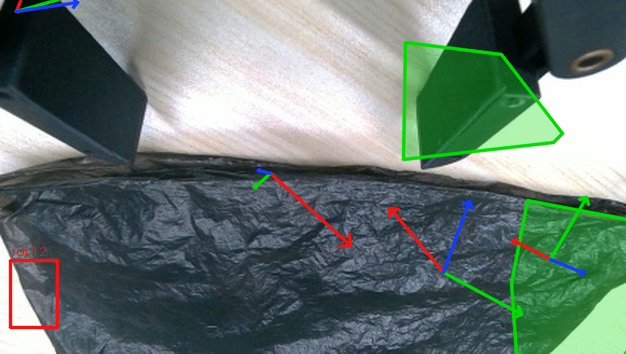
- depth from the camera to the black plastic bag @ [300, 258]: 5.2 inches
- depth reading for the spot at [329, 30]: 4.4 inches
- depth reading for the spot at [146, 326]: 5.8 inches
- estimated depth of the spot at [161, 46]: 4.5 inches
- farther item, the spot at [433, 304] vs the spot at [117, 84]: the spot at [433, 304]
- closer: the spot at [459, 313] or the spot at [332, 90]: the spot at [332, 90]
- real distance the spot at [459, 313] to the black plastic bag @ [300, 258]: 3.3 inches
